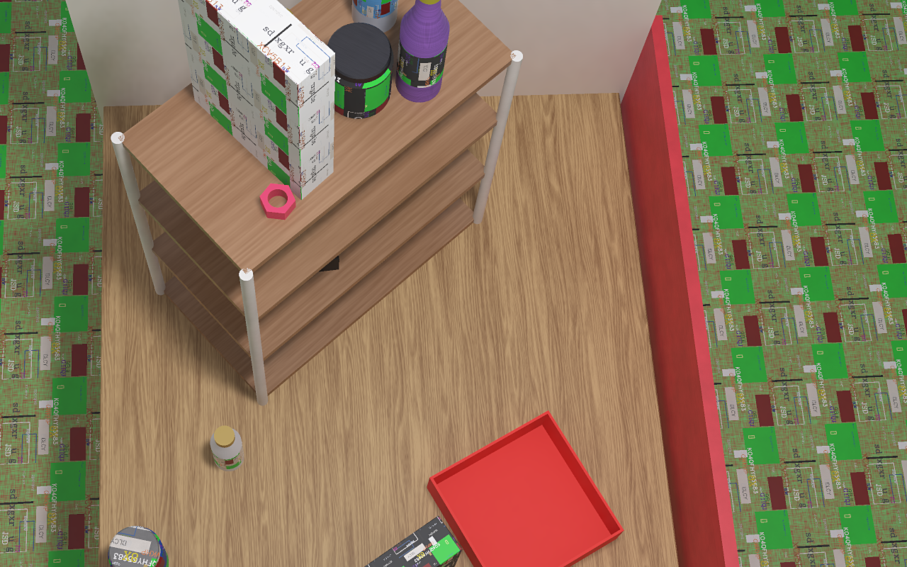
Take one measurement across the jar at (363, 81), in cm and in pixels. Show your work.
Physical span ≈ 12.3 cm
Opposite edges: (357, 23), (367, 117)
Apparent span = √((367 − 357)² + (117 − 23)²) = 95 px
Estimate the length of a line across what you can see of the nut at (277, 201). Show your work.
Physical span ≈ 4.3 cm
Opposite edges: (260, 201), (295, 201)
Apparent span = 295 − 260 = 35 px
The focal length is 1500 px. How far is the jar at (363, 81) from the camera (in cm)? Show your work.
Distance from the camera = focal length × physical span / apparent span = 1500 × 12.3 / 95 = 194.2 cm
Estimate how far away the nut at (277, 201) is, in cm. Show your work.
Distance from the camera = focal length × physical span / apparent span = 1500 × 4.3 / 35 = 184.3 cm
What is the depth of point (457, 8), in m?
1.989
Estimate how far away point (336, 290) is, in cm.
220.8
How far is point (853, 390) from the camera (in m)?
3.100
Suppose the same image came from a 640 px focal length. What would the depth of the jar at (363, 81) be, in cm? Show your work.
Distance from the camera = focal length × physical span / apparent span = 640 × 12.3 / 95 = 82.9 cm
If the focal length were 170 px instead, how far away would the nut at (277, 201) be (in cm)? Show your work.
Distance from the camera = focal length × physical span / apparent span = 170 × 4.3 / 35 = 20.9 cm
